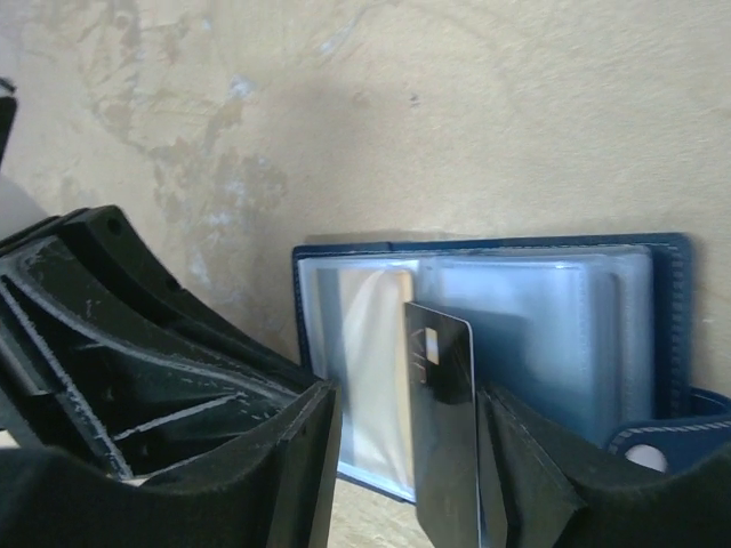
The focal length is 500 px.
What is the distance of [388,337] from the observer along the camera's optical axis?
19.4 cm

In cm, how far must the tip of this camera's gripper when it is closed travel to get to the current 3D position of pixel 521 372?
3.5

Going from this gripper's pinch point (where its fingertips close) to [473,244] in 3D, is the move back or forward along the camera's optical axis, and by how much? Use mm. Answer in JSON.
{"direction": "forward", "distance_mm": 28}

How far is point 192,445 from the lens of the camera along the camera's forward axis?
206 millimetres

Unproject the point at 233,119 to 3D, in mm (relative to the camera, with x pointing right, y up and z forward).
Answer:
(-68, 80, 265)

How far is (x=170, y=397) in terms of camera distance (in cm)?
20.0

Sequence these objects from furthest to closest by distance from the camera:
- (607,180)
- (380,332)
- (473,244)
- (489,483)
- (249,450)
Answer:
(380,332) > (473,244) > (607,180) > (489,483) > (249,450)

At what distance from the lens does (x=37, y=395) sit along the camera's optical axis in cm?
18.7

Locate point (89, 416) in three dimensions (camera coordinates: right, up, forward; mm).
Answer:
(-101, -52, 190)

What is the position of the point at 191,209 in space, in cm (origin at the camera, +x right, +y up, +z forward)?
(-10.0, 3.7, 29.6)

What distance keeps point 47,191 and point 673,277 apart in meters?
0.482

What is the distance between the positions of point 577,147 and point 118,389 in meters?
0.188

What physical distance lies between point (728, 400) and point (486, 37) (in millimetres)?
135

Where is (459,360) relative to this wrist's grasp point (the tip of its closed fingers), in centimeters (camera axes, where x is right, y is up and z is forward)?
(1.7, 1.1, 0.4)

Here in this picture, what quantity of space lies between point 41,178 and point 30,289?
33.9 centimetres

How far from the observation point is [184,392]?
19.8cm

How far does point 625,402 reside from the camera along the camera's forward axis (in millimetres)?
125

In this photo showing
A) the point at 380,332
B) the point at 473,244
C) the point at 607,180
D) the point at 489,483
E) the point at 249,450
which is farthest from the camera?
the point at 380,332

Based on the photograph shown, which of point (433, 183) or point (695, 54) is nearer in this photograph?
point (695, 54)

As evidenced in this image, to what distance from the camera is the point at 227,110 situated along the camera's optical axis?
268 mm

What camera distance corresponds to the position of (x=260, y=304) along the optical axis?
25.8cm

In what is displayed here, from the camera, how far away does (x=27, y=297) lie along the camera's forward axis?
0.583 ft

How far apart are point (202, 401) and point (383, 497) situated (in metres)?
0.084

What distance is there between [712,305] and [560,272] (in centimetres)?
4.3

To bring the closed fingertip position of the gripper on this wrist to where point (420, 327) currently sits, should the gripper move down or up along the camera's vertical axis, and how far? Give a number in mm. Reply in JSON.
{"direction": "up", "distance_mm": 20}

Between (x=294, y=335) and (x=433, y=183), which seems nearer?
(x=433, y=183)

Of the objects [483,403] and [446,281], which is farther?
[446,281]
